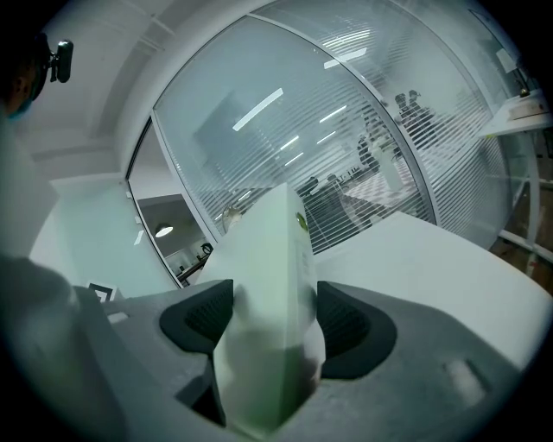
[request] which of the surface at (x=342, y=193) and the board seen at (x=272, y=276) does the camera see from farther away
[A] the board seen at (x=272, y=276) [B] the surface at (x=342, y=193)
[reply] [B] the surface at (x=342, y=193)
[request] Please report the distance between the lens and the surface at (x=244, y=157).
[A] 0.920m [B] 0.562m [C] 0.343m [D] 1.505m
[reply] [B] 0.562m
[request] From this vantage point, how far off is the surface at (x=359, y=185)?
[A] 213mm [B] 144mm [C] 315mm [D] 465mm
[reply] [D] 465mm
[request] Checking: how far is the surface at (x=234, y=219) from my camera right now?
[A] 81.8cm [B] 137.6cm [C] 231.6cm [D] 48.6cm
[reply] [D] 48.6cm
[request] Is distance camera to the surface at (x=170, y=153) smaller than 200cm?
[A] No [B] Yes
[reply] [B] Yes
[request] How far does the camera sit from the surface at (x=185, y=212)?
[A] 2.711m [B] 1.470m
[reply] [A] 2.711m
